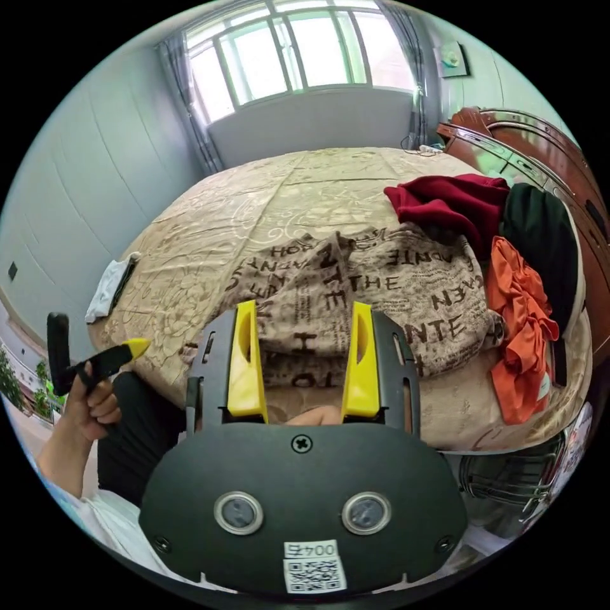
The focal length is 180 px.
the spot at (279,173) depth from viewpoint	39.6 inches
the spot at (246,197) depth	33.3 inches
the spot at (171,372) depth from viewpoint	14.1 inches
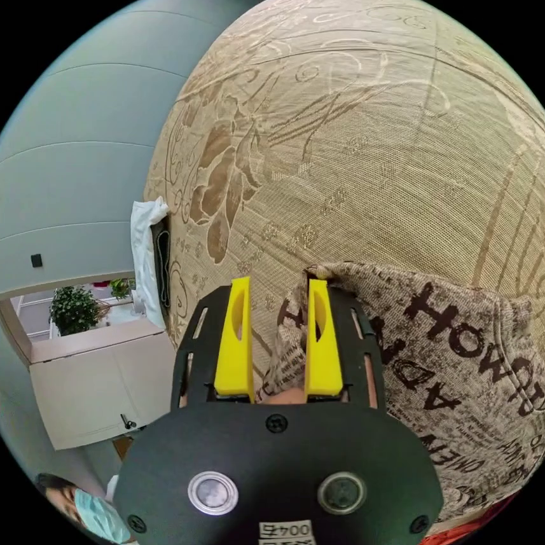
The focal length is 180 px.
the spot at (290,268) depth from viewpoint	4.8 inches
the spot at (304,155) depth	4.2 inches
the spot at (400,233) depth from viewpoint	2.9 inches
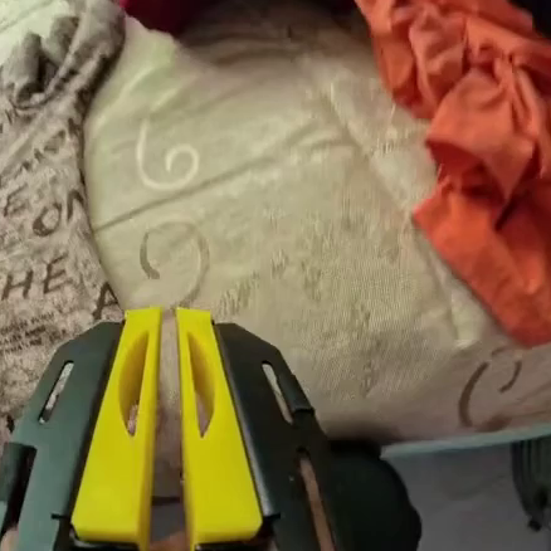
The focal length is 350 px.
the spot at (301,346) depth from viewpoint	10.7 inches
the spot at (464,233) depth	11.1 inches
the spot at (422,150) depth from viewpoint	13.5 inches
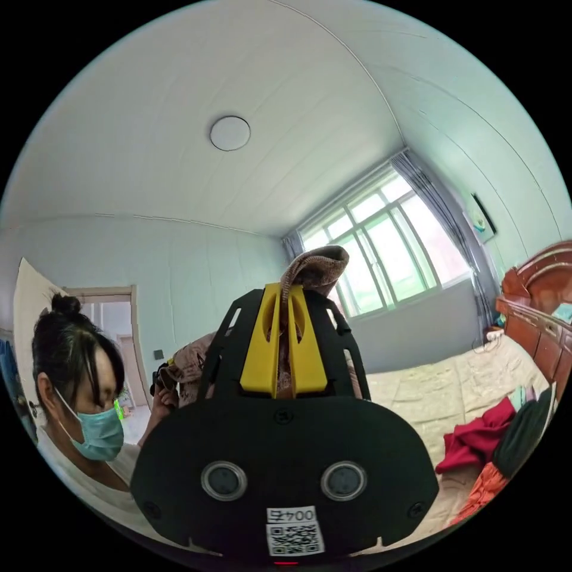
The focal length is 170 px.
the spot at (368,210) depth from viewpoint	110.1 inches
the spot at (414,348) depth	84.3 inches
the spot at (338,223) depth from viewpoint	130.7 inches
